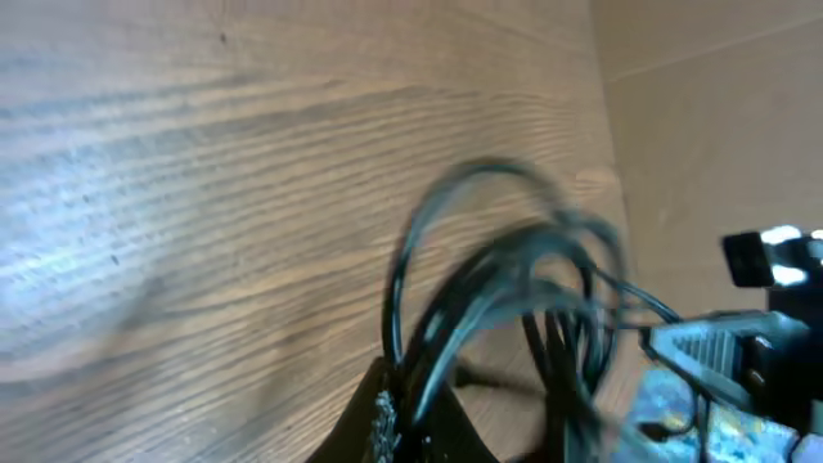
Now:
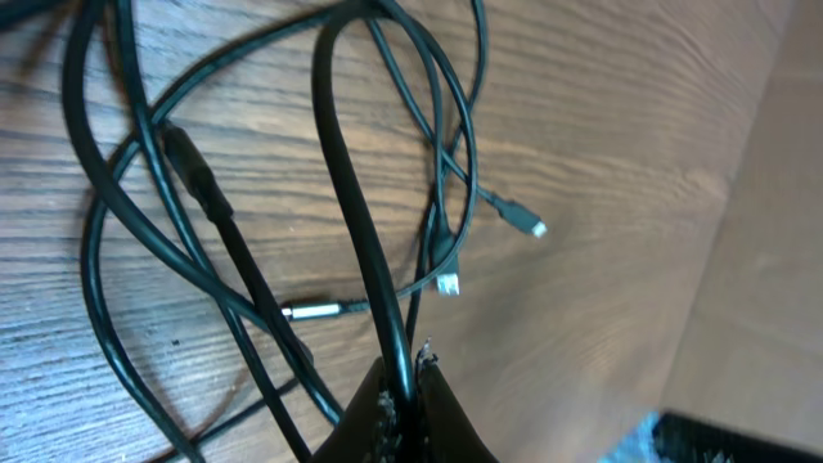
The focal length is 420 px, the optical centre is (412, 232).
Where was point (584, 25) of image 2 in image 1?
[453, 126]
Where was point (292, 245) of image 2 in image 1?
[333, 340]
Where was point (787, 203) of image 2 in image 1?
[659, 166]
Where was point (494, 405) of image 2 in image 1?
[506, 404]
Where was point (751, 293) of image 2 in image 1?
[669, 242]
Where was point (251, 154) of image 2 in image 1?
[295, 296]
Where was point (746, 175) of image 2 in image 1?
[623, 156]
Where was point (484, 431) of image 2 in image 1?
[507, 428]
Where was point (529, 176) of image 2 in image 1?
[459, 234]
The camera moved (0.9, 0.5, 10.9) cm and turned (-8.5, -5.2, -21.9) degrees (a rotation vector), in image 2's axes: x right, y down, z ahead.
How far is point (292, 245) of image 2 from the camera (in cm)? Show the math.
In image 1: (333, 340)
Lens distortion: small
Without the rotation = (333, 340) rotated by (8.5, 5.2, 21.9) degrees = (351, 247)
Shift in x = 351 - 292 = 59 px
Pixels from centre = 351 - 412 = -61 px
Depth = (focal length * move right - pixels from centre * move ahead) / shift = (420 * 0.9 - (-61) * 10.9) / 59 = (378 - (-664.9)) / 59 = 1042.9 / 59 = 17.7 cm
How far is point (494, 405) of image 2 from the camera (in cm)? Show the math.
In image 1: (506, 404)
Lens distortion: small
Without the rotation = (506, 404) rotated by (8.5, 5.2, 21.9) degrees = (482, 367)
Shift in y = 367 - 405 = -38 px
Pixels from centre = 367 - 232 = 135 px
Depth = (focal length * move down - pixels from centre * move ahead) / shift = (420 * 0.5 - 135 * 10.9) / (-38) = (210 - 1471.5) / (-38) = -1261.5 / (-38) = 33.2 cm
